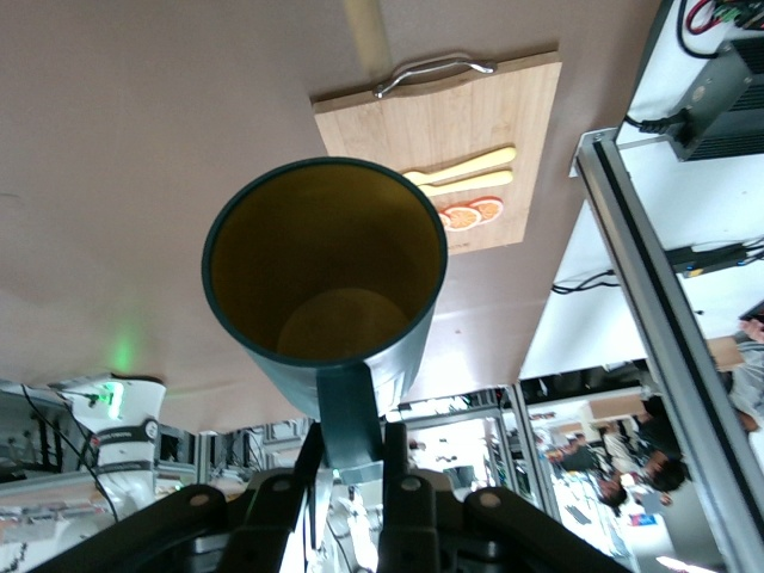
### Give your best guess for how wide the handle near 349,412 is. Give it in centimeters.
About 1.7 centimeters.

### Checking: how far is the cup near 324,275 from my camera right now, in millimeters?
It's roughly 217 millimeters from the lens.

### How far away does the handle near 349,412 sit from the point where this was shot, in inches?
About 5.2 inches from the camera.

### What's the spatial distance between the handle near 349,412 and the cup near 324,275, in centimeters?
The distance is about 9.6 centimeters.

